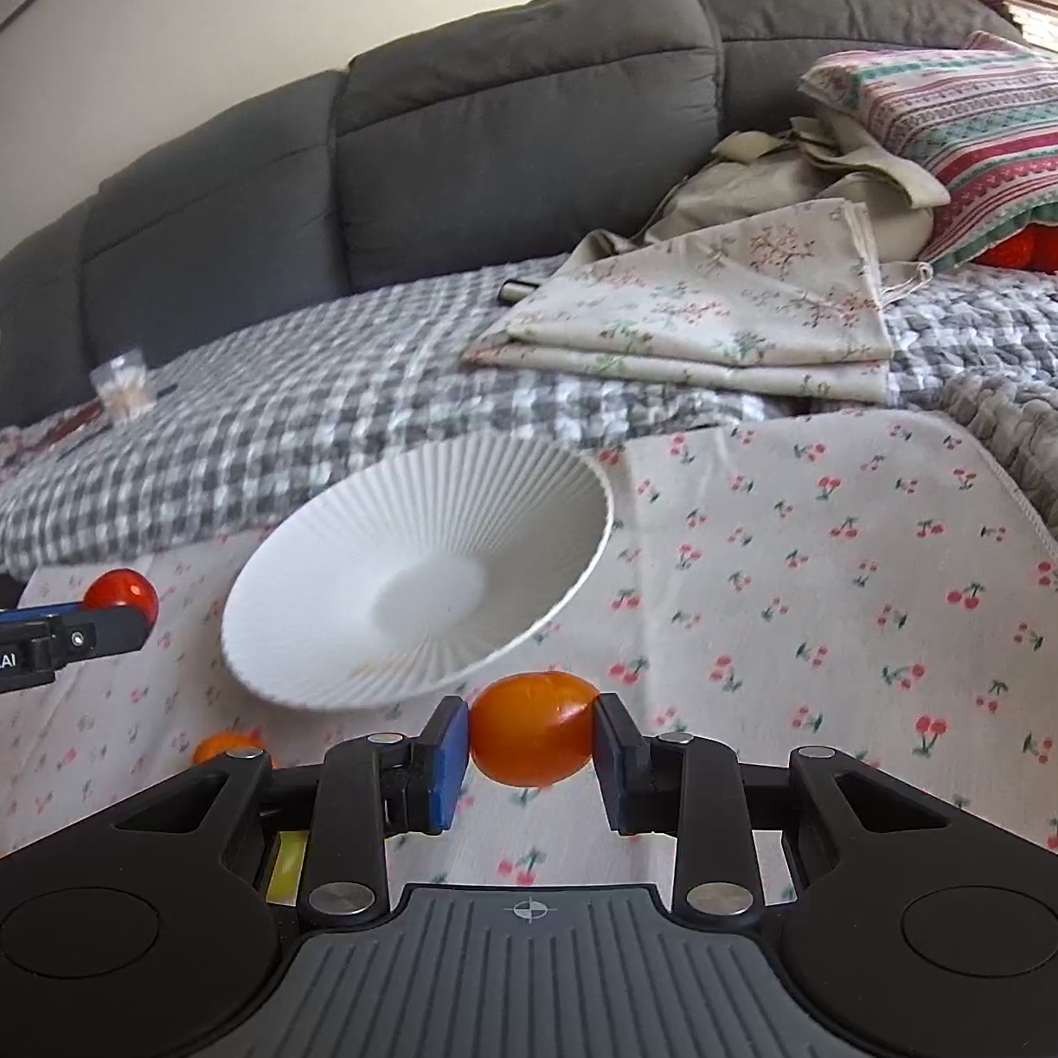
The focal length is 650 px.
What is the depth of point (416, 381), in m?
0.49
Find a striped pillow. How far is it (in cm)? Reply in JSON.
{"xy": [946, 122], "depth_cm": 38.9}
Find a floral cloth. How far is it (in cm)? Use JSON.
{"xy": [850, 583], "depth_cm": 27.6}
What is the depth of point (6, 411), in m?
1.02
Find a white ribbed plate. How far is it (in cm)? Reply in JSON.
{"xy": [432, 560], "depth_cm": 38.5}
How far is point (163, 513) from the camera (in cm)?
49.4
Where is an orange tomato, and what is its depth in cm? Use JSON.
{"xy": [533, 720], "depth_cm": 13.1}
